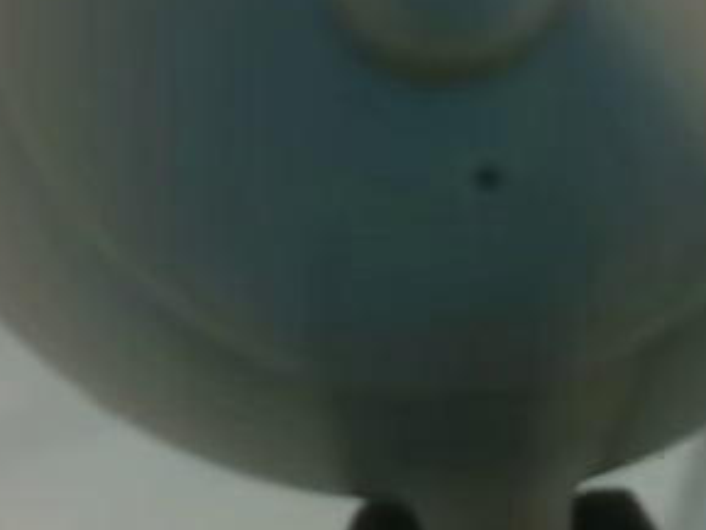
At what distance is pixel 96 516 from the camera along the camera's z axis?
27.9 centimetres

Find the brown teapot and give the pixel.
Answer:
(431, 40)

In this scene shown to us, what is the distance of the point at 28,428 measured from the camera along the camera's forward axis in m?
0.258

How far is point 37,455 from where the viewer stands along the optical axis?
26.3cm

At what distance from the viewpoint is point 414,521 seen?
0.367 ft

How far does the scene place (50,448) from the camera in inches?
10.37
